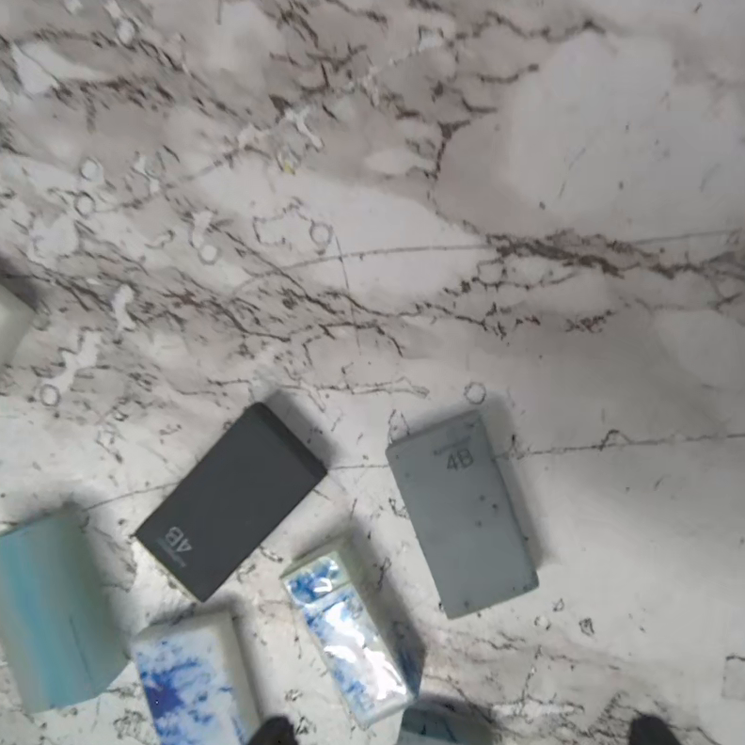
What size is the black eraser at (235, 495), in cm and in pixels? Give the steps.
Real size ≈ 4.6 cm
Edge pixels: (166, 568), (293, 434)
Size in the image = √((293 - 166)² + (568 - 434)²) = 185 px
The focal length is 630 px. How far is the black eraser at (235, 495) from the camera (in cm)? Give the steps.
Depth = focal length × real size / size in the image = 630 × 4.6 / 185 = 15.7 cm
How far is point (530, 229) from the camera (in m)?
0.157
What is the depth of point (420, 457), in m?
0.155
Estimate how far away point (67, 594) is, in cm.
16.2
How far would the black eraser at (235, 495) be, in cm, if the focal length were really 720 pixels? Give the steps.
Depth = focal length × real size / size in the image = 720 × 4.6 / 185 = 17.9 cm
